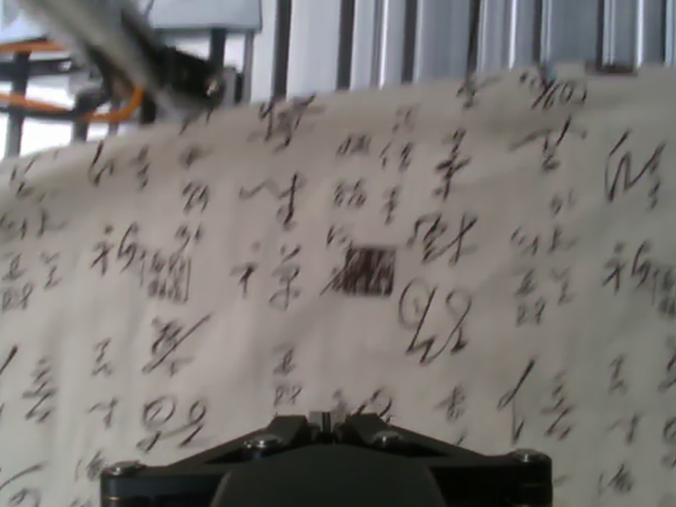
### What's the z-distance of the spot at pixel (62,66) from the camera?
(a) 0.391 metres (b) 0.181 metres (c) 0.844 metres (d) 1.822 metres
a

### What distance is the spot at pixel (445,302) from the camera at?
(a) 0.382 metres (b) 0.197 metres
a

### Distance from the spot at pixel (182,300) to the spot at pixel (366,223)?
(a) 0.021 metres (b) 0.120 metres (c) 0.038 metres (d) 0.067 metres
b

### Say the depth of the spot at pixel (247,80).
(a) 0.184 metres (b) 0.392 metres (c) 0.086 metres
b

